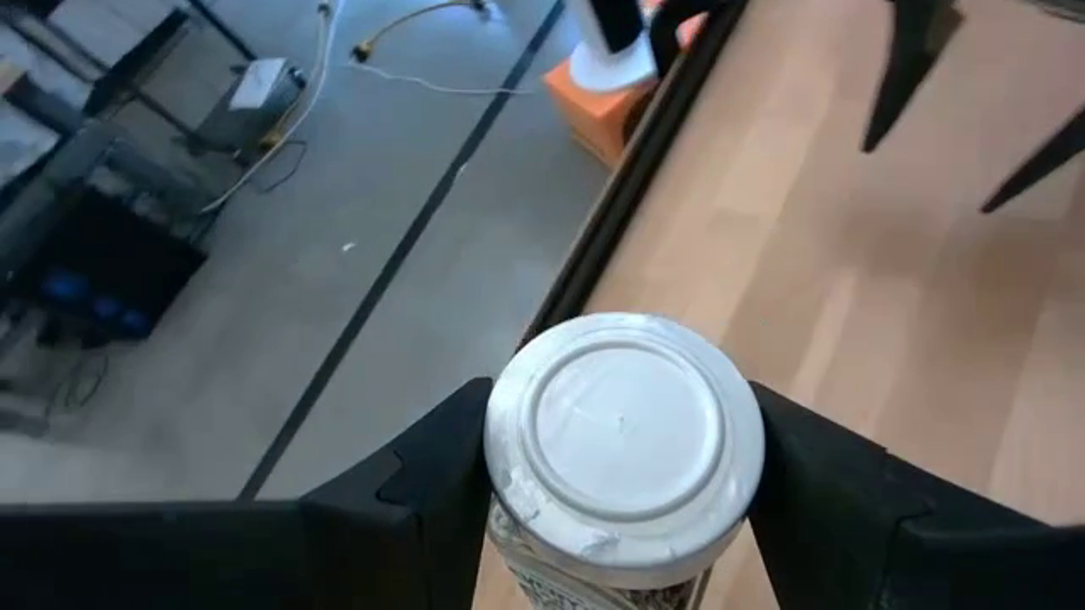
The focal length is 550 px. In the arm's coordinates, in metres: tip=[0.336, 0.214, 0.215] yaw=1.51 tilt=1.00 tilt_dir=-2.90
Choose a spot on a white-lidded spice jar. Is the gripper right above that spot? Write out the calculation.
White-lidded spice jar: pixel (624, 444)
Spot straight below the gripper: (598, 406)
Error right in the picture: about 0.009 m
Error up in the picture: about -0.014 m
Picture right, in the arm's axes = (cos(yaw), sin(yaw)) = (cos(1.51), sin(1.51)) = (0.061, 0.998)
Picture up, in the arm's axes = (-sin(yaw), cos(yaw)) = (-0.998, 0.061)
Move = error right * picture right + error up * picture up = 0.009 * (0.061, 0.998) + (-0.014) * (-0.998, 0.061) = (0.015, 0.008) m
Goal = tip + move = (0.336, 0.214) + (0.015, 0.008) = (0.351, 0.222) m
Length of the move = sqrt(0.015^2 + 0.008^2) = 0.017 m
Lined up (within 0.02 m)? 0.017 < 0.02, so yes
